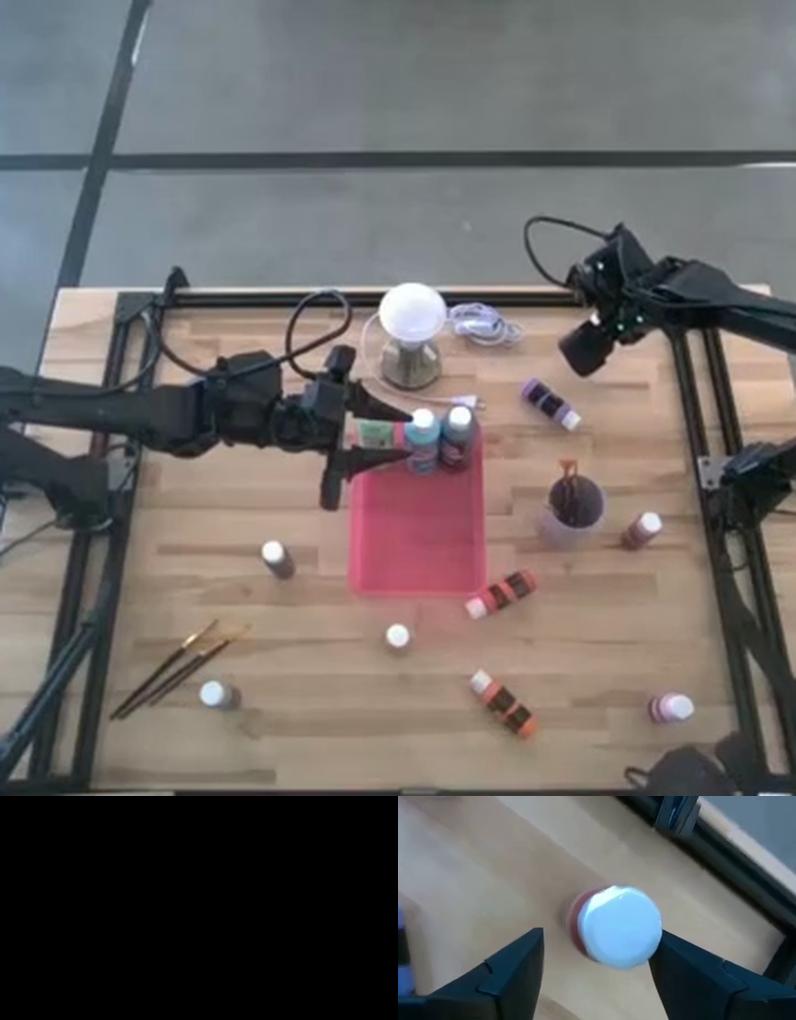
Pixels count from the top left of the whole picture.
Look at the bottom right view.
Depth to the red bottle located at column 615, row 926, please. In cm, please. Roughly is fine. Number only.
9
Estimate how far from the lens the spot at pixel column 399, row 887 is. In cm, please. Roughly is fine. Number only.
16
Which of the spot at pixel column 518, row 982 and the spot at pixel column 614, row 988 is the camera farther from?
spot at pixel column 614, row 988
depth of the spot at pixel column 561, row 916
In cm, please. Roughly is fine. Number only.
18
